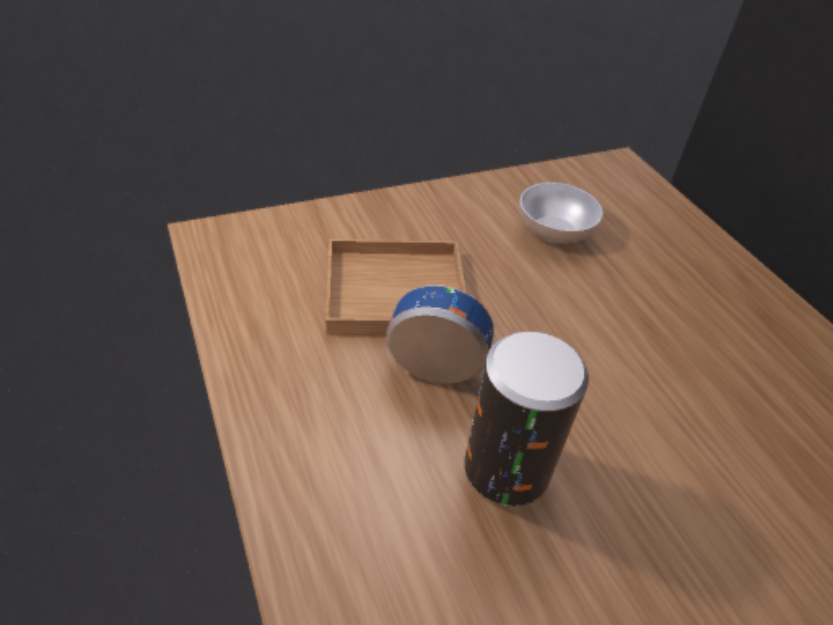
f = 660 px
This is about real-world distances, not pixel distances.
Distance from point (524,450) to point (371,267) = 11 inches
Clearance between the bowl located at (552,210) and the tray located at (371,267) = 3 inches
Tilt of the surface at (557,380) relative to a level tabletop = 0°
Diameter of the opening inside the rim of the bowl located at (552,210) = 3 inches
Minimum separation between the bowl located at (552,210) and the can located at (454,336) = 7 inches
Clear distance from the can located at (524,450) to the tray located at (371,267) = 4 inches
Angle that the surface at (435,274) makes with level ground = 0°
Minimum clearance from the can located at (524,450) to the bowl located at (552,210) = 10 inches
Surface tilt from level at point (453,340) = 90°
